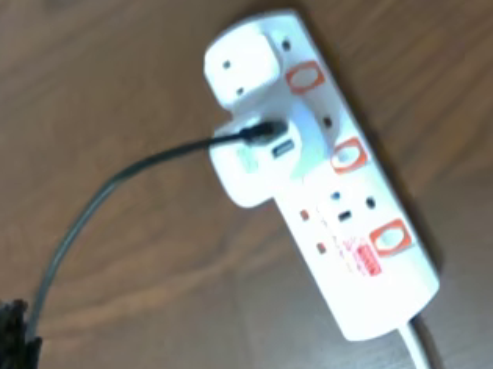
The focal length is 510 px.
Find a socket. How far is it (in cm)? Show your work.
Pixel: (269, 78)
Endpoints: (224, 32), (386, 332)
Span in pixels = sqrt((386 - 224)**2 + (332 - 32)**2) = 341 px
Physical span ~ 20.8 cm
Depth = focal length * physical span / span in pixels = 510 * 20.8 / 341 = 31.1 cm
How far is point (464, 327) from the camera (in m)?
0.306
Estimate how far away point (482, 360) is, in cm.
30.3
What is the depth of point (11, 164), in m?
0.427
